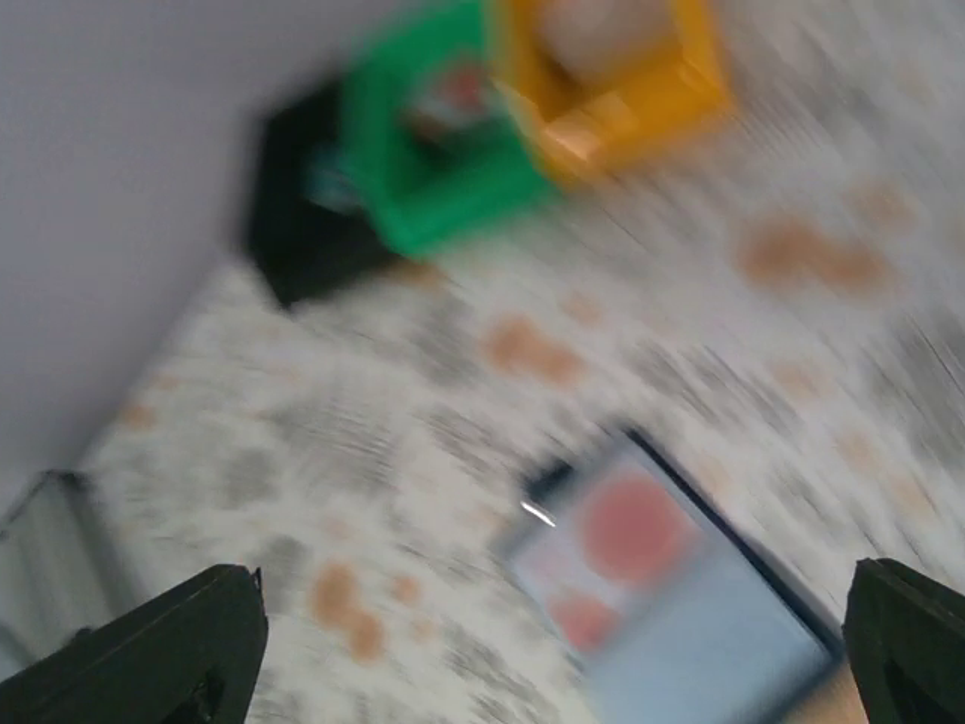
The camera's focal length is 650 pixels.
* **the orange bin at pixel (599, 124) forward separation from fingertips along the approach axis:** 0.353 metres
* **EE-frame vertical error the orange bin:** 0.036 metres up
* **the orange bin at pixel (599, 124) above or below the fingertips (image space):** Above
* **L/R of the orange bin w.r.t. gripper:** Right
